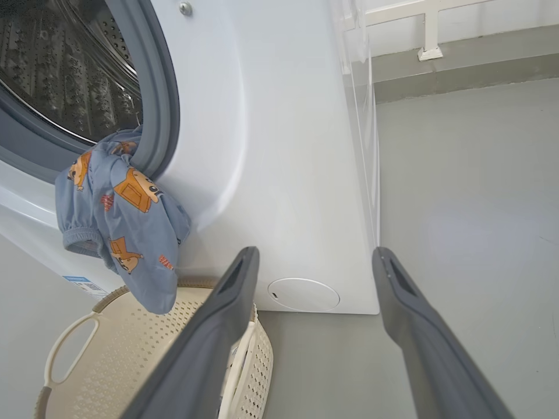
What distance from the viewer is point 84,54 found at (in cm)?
58.3

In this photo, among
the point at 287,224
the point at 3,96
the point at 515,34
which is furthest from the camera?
the point at 515,34

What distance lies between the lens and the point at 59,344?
1.353 ft

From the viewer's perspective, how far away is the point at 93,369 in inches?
17.46

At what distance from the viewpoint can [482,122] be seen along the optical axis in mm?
676

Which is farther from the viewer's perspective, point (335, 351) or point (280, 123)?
point (335, 351)

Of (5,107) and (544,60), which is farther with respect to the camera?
(544,60)

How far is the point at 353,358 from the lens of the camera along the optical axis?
41.0 cm

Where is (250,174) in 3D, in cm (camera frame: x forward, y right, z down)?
(27.0, -2.6, -3.3)

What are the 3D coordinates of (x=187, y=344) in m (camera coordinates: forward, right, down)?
(0.064, -0.020, 0.029)

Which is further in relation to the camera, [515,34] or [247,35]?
[515,34]

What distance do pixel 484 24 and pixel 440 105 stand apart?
36.1 centimetres

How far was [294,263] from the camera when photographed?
365 millimetres

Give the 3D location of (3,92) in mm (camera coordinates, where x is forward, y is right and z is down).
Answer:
(385, -359, -153)

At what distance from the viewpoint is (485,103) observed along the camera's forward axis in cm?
72.3

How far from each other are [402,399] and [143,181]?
0.407 m

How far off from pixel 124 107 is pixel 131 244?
39.6 cm

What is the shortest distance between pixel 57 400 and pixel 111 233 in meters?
0.266

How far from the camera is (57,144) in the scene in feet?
1.360

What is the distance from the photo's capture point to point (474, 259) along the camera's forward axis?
0.447 m

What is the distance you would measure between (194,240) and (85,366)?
27.2cm

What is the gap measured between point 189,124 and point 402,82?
77.7cm

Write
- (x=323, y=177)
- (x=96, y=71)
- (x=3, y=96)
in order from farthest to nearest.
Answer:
1. (x=96, y=71)
2. (x=3, y=96)
3. (x=323, y=177)
